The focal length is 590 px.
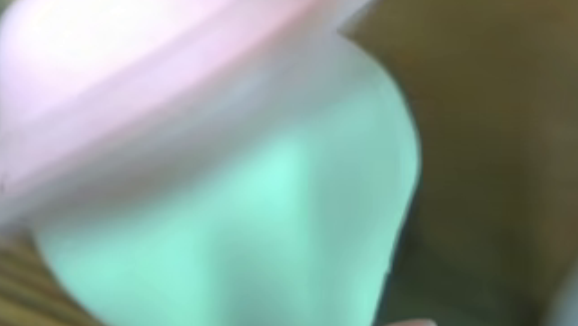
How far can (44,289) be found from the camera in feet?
0.484

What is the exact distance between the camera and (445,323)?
0.542 ft

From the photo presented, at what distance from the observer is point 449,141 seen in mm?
152

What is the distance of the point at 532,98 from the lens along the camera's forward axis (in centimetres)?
15.2

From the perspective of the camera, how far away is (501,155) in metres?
0.155

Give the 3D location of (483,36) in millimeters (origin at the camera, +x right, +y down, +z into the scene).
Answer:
(49, -31, 146)

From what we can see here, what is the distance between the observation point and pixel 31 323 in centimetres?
14.9

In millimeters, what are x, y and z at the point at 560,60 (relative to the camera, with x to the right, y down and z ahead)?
(71, -27, 150)

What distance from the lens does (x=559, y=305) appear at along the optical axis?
0.169m

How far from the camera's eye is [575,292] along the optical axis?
6.63 inches

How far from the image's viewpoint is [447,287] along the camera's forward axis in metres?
0.162
